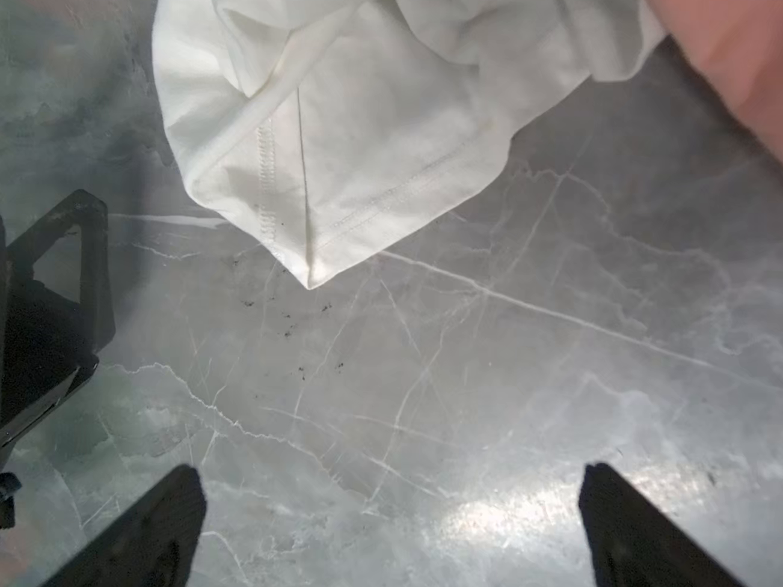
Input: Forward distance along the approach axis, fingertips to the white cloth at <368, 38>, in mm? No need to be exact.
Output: 120
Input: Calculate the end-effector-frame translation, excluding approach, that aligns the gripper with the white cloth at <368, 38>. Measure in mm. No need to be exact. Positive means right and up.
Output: [-6, 87]
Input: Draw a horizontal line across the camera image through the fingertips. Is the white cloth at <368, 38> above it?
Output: yes
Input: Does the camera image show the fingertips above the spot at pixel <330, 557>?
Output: yes
